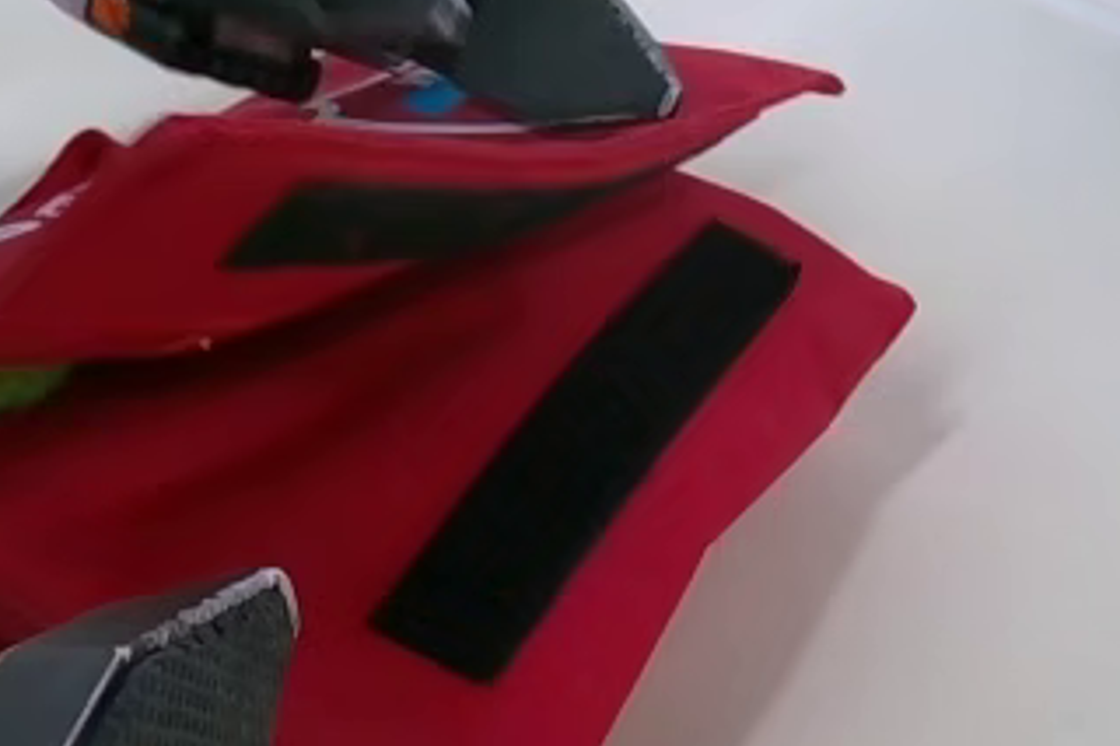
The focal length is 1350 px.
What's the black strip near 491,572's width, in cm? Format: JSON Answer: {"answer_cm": 2.3}
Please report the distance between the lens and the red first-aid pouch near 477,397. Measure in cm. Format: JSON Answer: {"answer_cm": 24.7}
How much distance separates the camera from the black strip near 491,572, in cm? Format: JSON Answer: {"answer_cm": 22.4}
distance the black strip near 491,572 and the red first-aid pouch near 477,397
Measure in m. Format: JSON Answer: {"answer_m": 0.039}
